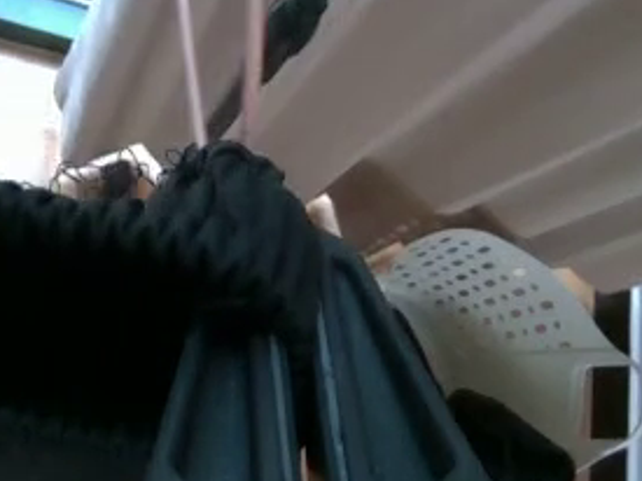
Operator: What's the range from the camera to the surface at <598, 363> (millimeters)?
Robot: Roughly 1121 mm.
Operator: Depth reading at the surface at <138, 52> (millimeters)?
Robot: Roughly 882 mm.
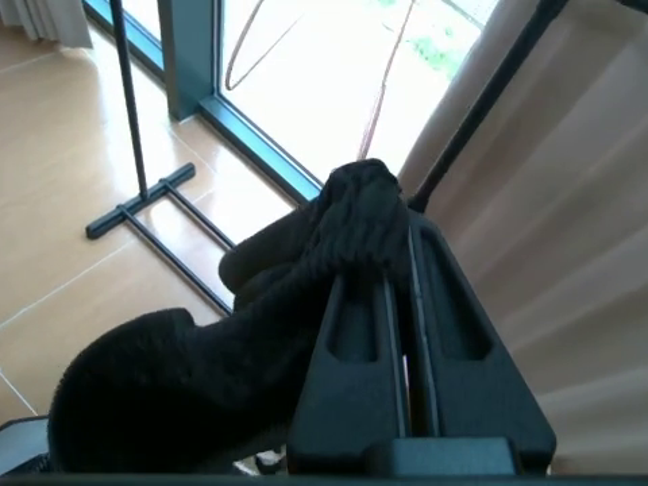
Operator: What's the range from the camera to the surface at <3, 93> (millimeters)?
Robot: Roughly 1514 mm.
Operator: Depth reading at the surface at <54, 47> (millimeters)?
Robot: Roughly 1665 mm.
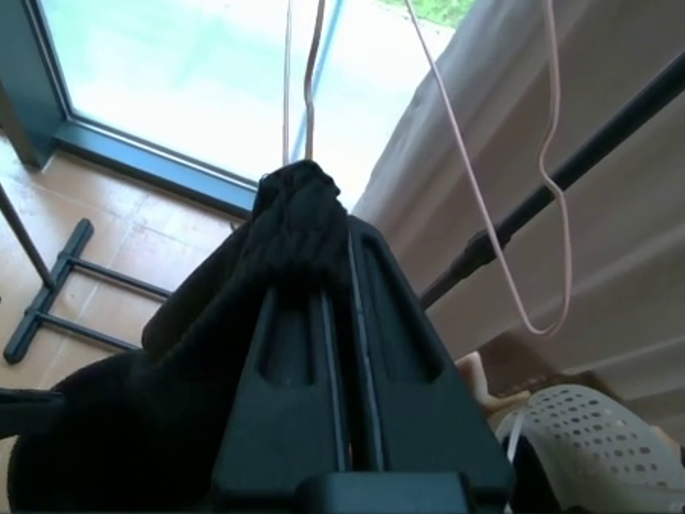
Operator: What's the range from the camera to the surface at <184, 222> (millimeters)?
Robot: Roughly 1347 mm.
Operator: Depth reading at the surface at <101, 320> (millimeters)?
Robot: Roughly 1168 mm.
